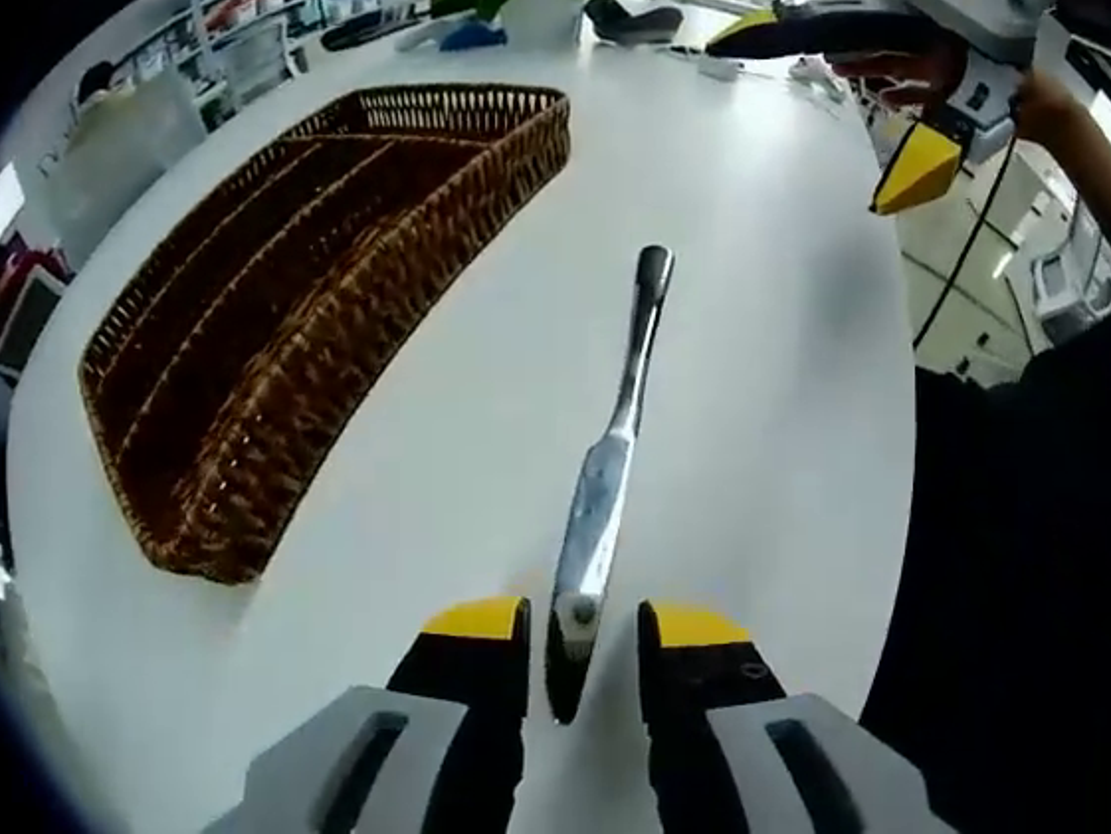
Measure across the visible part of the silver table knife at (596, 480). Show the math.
Physical size ~ 1.8 cm
Edges: (578, 477), (627, 487)
Apparent size = sqrt((627 - 578)**2 + (487 - 477)**2) = 50 px
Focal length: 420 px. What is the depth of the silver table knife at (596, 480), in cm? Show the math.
Distance from the camera = focal length * physical size / apparent size = 420 * 1.8 / 50 = 15.1 cm
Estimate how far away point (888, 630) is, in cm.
12.5
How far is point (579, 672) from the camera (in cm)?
11.6
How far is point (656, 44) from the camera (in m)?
0.513
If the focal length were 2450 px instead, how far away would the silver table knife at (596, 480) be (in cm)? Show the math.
Distance from the camera = focal length * physical size / apparent size = 2450 * 1.8 / 50 = 88.2 cm
